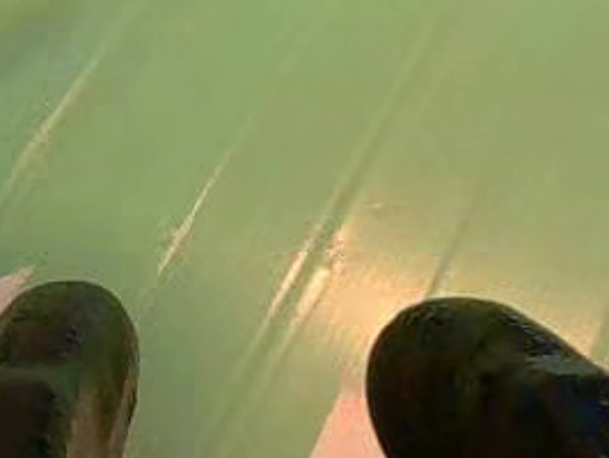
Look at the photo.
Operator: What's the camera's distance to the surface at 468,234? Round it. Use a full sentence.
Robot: The camera sees the surface at 468,234 at a depth of 0.26 m.
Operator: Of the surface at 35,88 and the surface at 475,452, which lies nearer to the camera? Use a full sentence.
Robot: Weighing the surface at 35,88 against the surface at 475,452 for camera distance, the nearer is the surface at 475,452.
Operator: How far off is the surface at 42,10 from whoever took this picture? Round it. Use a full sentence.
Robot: The estimated depth of the surface at 42,10 from the camera is 0.32 m.
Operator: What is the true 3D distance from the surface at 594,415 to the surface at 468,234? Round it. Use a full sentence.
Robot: The distance separating the surface at 594,415 and the surface at 468,234 is roughly 0.19 m.
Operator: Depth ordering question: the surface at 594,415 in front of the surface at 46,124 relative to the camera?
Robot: Yes.
